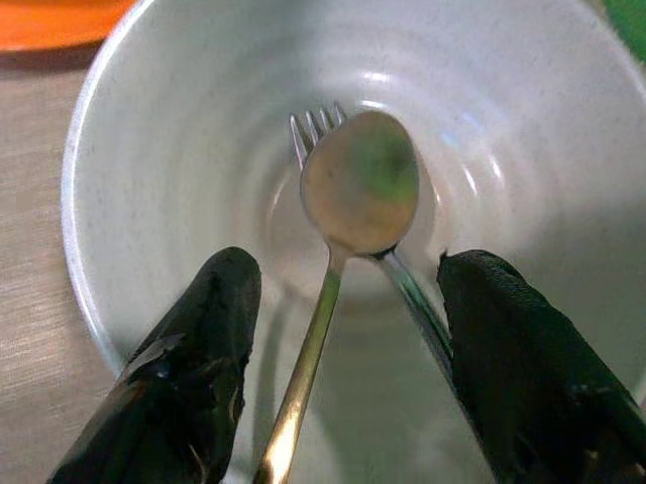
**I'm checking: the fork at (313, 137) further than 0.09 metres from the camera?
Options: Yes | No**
Yes

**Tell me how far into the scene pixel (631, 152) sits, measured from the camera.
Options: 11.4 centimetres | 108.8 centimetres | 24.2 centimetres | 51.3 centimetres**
11.4 centimetres

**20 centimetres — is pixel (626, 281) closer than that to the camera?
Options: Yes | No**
Yes

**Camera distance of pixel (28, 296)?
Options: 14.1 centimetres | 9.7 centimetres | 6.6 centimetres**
14.1 centimetres

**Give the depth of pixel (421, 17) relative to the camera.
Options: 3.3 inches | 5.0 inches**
5.0 inches

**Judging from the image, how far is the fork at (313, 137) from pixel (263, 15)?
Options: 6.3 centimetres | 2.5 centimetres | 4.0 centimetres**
4.0 centimetres

